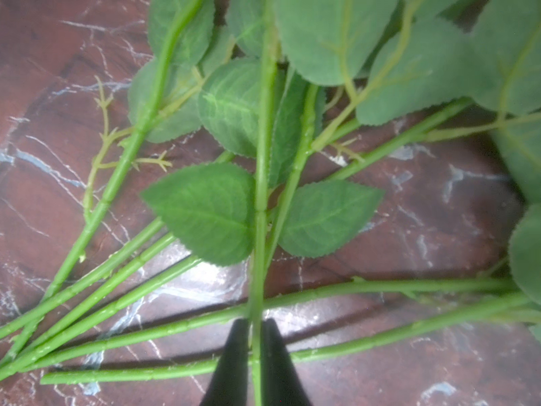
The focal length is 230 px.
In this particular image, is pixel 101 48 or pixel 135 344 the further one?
pixel 135 344

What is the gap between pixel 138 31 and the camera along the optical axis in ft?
0.343

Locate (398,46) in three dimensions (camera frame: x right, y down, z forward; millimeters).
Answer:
(44, -50, 82)

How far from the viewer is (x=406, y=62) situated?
0.083 m

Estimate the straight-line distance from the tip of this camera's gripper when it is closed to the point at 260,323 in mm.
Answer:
4

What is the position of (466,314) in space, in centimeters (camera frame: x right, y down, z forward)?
(9.2, 4.9, 11.7)

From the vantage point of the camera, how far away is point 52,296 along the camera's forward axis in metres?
0.119

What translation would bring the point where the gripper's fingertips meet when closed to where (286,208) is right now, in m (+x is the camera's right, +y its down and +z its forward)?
(0.014, -0.047, 0.004)

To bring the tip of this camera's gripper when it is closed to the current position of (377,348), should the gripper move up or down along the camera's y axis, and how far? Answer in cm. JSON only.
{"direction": "down", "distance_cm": 2.1}

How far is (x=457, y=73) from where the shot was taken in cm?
8.5

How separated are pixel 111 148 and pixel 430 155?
15.5 cm

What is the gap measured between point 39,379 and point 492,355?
25.4cm

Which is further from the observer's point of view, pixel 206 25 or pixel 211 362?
pixel 211 362

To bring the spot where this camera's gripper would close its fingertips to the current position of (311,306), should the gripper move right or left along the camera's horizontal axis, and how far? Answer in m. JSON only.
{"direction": "right", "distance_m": 0.028}

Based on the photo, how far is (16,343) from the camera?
0.123m

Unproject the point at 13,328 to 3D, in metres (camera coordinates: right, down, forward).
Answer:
(-0.150, 0.068, 0.121)

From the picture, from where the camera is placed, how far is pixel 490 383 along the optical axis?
0.125 metres

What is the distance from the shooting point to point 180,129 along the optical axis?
0.104 meters

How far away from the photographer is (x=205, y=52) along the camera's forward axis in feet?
0.326

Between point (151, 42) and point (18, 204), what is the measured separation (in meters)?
0.113

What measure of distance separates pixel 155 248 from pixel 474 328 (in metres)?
0.163

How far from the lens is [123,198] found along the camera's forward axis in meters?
0.115

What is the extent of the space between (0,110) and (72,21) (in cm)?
6.1

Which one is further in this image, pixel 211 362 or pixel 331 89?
pixel 211 362

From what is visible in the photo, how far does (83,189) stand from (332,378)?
0.538 feet
